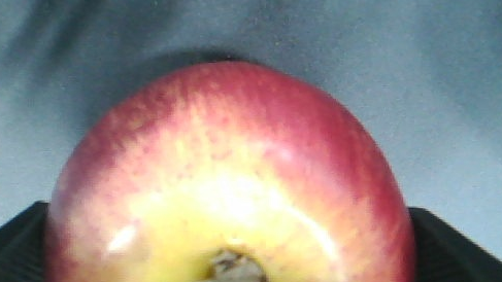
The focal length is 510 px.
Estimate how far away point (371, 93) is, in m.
0.154
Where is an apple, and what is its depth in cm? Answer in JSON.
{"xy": [229, 235], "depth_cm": 8.8}
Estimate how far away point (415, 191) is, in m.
0.162
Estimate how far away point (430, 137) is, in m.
0.158
